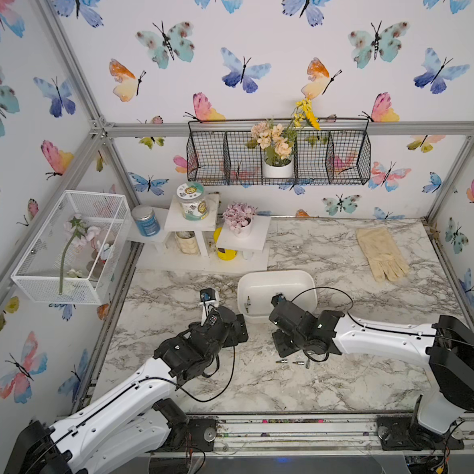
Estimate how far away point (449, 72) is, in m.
0.852
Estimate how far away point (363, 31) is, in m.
0.782
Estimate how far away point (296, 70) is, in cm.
85.4
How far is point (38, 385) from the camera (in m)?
0.710
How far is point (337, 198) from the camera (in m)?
1.198
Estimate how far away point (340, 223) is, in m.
1.223
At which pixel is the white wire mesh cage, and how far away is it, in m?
(77, 246), 0.756 m
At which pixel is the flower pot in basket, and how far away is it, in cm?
(274, 143), 82.7 cm
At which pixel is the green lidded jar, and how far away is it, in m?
(195, 208), 0.870 m
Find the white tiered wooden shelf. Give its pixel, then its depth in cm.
(181, 244), 106.5 cm
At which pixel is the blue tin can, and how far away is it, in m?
(147, 224), 0.924 m
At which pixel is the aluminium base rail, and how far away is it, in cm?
(239, 435), 76.4 cm
